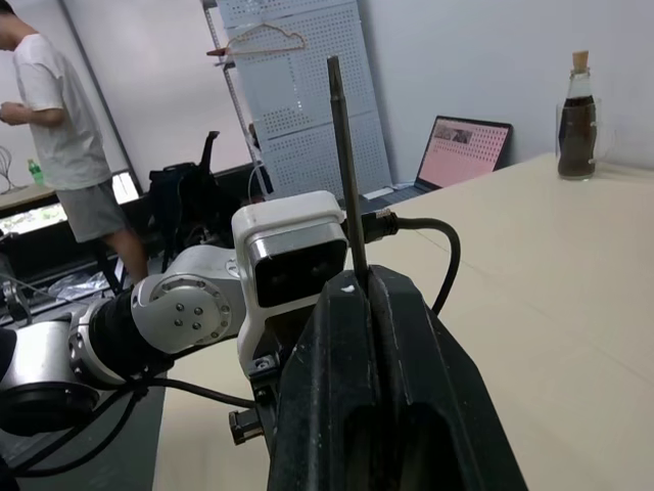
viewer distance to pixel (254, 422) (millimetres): 190
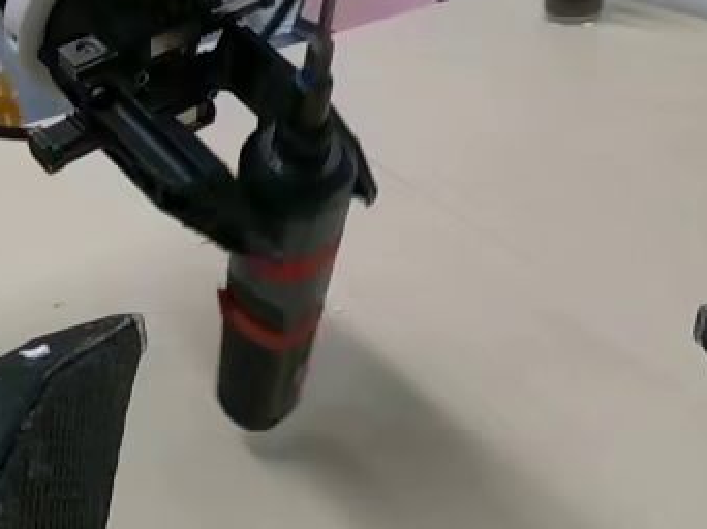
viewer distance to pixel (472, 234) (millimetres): 478
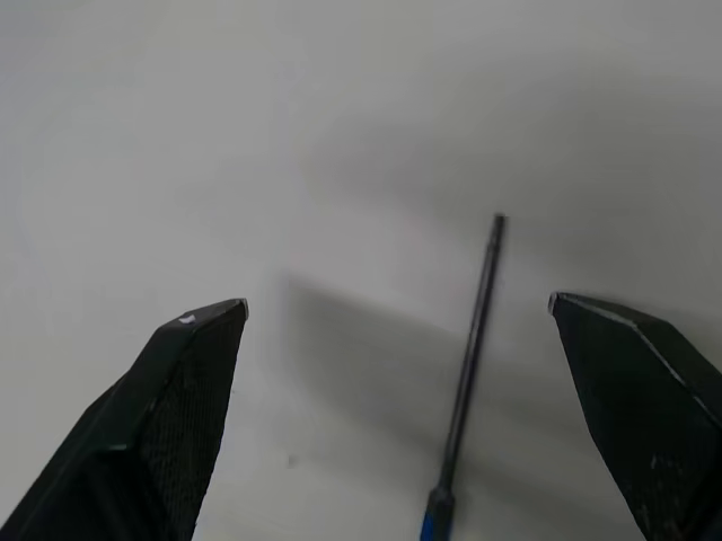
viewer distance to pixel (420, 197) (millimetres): 117
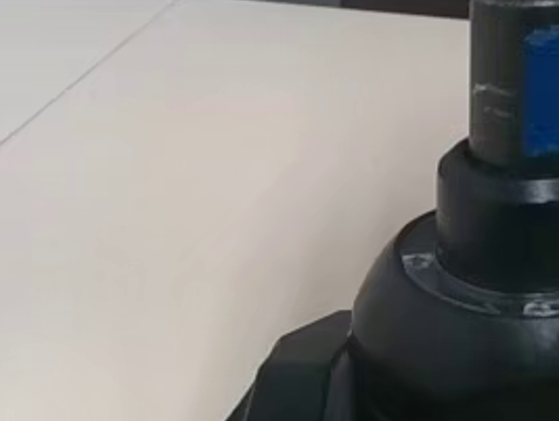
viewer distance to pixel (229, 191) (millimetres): 409
